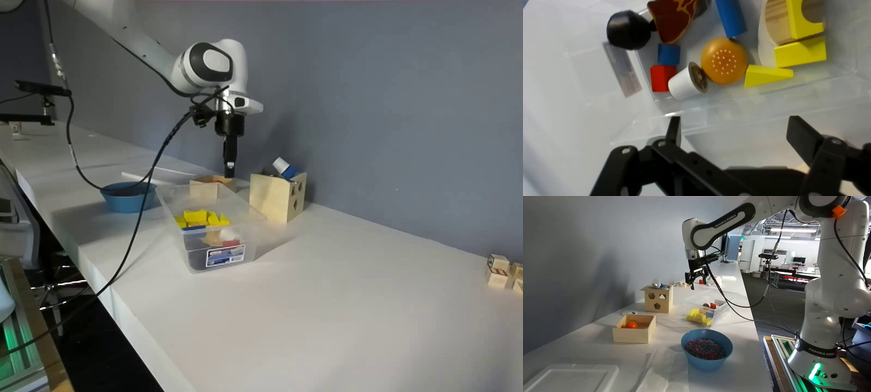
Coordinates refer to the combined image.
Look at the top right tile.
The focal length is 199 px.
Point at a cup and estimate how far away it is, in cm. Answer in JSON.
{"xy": [684, 83], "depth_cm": 28.7}
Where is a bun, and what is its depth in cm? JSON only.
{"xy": [724, 61], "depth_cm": 27.5}
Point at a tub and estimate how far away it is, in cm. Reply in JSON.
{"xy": [735, 109], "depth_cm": 32.6}
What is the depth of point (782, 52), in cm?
25.9
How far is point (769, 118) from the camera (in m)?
0.316
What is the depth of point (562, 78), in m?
0.406
